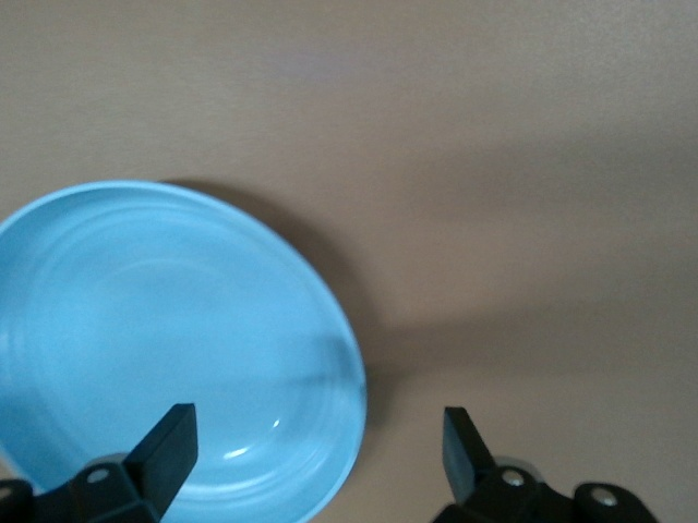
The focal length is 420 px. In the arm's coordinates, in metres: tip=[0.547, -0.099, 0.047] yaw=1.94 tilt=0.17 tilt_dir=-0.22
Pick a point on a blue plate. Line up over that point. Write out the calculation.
Blue plate: at (165, 349)
Going straight down, the gripper lands at: (336, 366)
Error right in the picture ≈ -0.089 m
Error up in the picture ≈ 0.003 m
Picture right, in the arm's axes = (cos(yaw), sin(yaw)) = (cos(1.94), sin(1.94)) = (-0.361, 0.933)
Picture up, in the arm's axes = (-sin(yaw), cos(yaw)) = (-0.933, -0.361)
Move = error right · picture right + error up · picture up = -0.089 · (-0.361, 0.933) + 0.003 · (-0.933, -0.361) = (0.029, -0.084) m
New position = tip + move = (0.547, -0.099) + (0.029, -0.084) = (0.576, -0.183) m
Distance to move = √(0.029² + (-0.084)²) = 0.089 m
Lined up before the move (within 0.02 m)? 0.089 ≥ 0.02, so no
